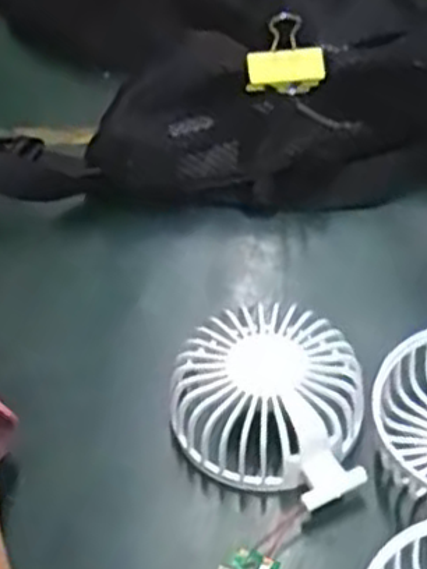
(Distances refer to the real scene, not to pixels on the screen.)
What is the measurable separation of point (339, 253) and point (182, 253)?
8.5cm

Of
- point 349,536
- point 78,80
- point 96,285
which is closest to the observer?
point 349,536

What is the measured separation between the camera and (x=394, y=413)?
16.04 inches

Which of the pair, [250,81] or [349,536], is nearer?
[349,536]

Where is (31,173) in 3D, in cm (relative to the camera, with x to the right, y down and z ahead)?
(-9.9, -6.0, 50.5)

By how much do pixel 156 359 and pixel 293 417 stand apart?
88 millimetres

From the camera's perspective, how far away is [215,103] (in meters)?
0.511

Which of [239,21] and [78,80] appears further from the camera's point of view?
[78,80]

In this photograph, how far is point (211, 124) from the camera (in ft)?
1.671

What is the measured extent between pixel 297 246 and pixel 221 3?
17.4 cm

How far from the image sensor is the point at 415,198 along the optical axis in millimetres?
509

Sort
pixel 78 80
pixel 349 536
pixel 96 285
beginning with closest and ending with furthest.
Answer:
pixel 349 536, pixel 96 285, pixel 78 80

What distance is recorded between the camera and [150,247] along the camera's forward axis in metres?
0.493

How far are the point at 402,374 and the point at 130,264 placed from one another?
15.5 centimetres

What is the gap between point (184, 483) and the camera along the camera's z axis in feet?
1.326

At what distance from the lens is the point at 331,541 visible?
388 millimetres

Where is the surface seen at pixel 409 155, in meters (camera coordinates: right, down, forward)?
(0.111, -0.073, 0.522)

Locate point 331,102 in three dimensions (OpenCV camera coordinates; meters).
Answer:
(0.070, -0.108, 0.547)

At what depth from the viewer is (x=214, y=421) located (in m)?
0.399

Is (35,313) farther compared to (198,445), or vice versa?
(35,313)

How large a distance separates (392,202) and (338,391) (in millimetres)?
155

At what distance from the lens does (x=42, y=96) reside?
0.636 meters

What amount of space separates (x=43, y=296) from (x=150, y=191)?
87 mm
